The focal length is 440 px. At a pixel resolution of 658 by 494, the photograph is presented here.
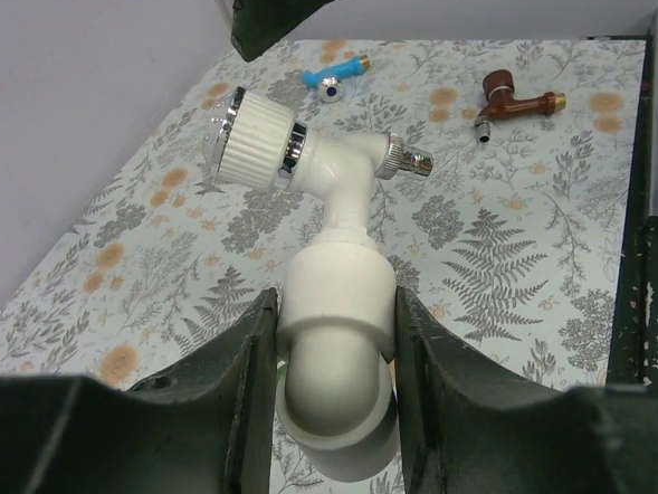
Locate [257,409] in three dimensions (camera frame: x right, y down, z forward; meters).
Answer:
(-0.016, 0.035, 0.096)

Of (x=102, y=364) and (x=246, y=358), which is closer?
(x=246, y=358)

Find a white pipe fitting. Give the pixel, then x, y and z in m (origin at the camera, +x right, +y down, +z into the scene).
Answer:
(337, 344), at (0.002, 0.026, 0.117)

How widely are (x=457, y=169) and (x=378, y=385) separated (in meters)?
0.447

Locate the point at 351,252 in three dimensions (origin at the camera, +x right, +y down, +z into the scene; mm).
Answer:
(7, 2, 134)

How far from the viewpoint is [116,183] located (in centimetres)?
69.3

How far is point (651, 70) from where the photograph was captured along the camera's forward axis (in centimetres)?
52.9

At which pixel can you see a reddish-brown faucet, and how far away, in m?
(516,104), 0.528 m

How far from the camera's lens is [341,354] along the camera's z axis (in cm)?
11.5

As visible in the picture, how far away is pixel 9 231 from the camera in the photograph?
59.9 centimetres

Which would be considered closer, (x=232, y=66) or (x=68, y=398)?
(x=68, y=398)

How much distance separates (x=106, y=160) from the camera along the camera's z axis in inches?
27.70

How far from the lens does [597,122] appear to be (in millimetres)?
505

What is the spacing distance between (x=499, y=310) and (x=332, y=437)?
335 mm

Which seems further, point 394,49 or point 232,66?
point 232,66

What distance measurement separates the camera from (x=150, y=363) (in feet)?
1.577

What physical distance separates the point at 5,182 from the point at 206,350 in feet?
2.094

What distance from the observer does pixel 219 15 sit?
853 millimetres

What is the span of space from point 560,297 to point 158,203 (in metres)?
0.531
